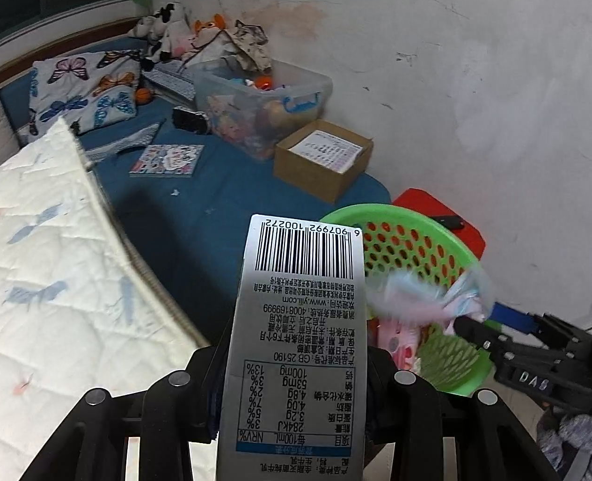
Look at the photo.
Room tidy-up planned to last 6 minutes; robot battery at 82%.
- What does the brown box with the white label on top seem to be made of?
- Cardboard
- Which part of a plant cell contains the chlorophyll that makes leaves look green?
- The chloroplasts
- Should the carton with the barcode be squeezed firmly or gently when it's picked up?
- Gently
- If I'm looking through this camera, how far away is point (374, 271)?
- 45.1 centimeters.
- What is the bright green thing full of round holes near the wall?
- A plastic basket
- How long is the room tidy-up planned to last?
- 6 minutes
